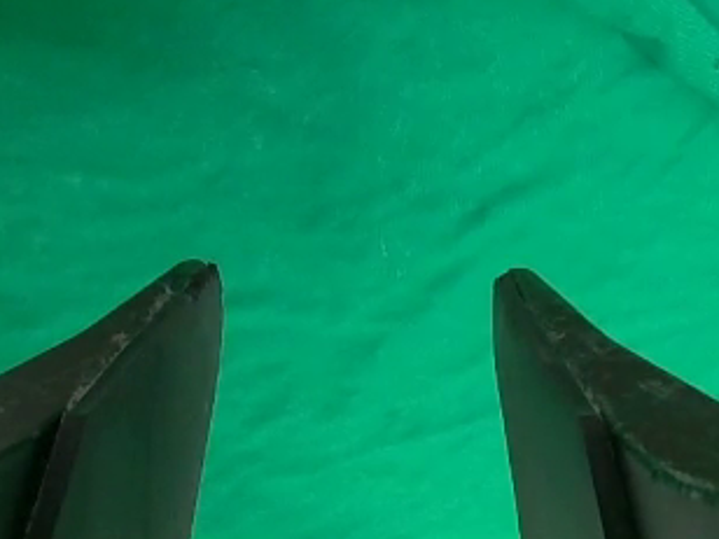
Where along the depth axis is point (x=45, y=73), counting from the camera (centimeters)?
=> The depth is 17.2 centimeters.
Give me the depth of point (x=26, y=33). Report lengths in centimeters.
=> Looks like 16.6 centimeters.
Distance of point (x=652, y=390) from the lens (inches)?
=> 3.6 inches, roughly.
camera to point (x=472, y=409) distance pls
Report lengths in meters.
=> Roughly 0.289 meters.
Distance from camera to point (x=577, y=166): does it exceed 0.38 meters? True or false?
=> False.
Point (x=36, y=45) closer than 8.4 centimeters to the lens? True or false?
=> False.
